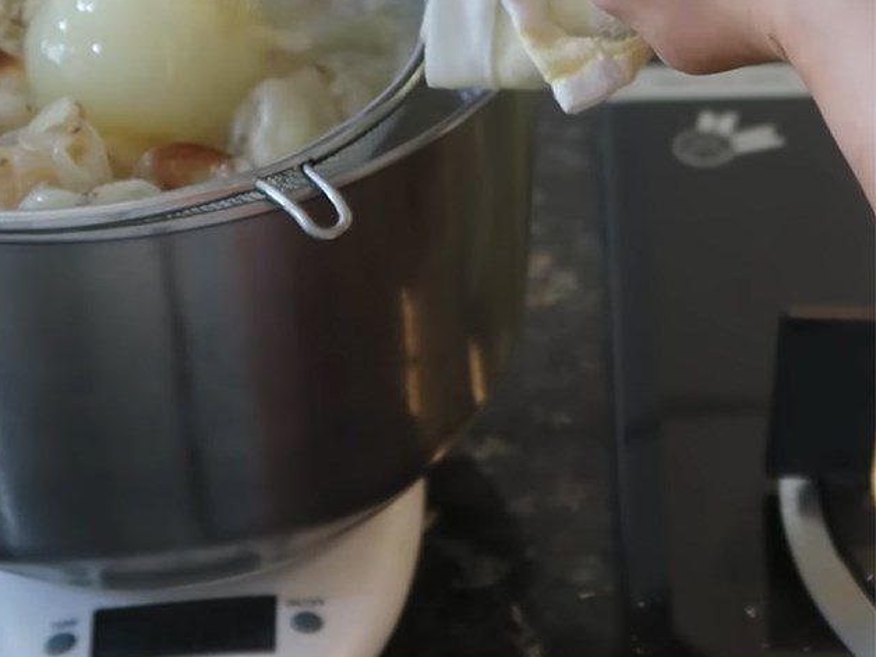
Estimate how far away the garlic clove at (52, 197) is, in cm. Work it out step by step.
Endpoints: (21, 200), (85, 200)
Actual size ≈ 2.3 cm
Size in pixels = 85 - 21 = 64 px
Focal length ≈ 1530 px
Distance from the camera = focal length * actual size / size in pixels = 1530 * 2.3 / 64 = 55.0 cm
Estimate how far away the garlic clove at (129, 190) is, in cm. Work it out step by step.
Endpoints: (89, 196), (159, 189)
Actual size ≈ 2.7 cm
Size in pixels = sqrt((159 - 89)^2 + (196 - 189)^2) = 70 px
Distance from the camera = focal length * actual size / size in pixels = 1530 * 2.7 / 70 = 59.0 cm
